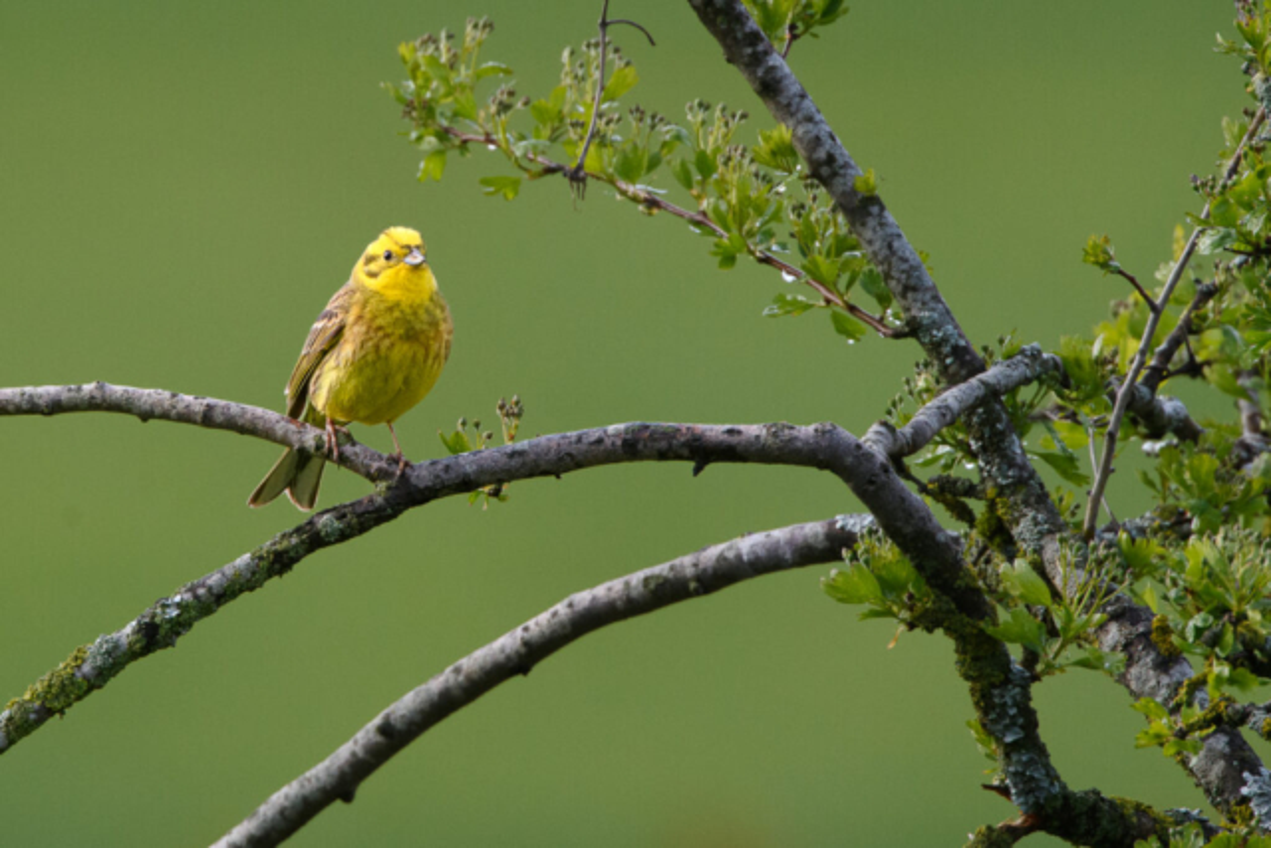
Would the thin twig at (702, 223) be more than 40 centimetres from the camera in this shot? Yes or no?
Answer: yes
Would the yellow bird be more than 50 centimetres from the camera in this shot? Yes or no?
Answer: yes
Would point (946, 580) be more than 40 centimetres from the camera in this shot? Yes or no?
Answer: yes
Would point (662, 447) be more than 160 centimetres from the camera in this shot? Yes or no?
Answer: no
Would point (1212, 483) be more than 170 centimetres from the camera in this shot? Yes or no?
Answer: no
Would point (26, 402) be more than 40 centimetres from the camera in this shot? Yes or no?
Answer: yes
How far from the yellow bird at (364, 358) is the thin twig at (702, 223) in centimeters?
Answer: 20.9 centimetres
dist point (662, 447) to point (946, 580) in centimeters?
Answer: 12.1 centimetres
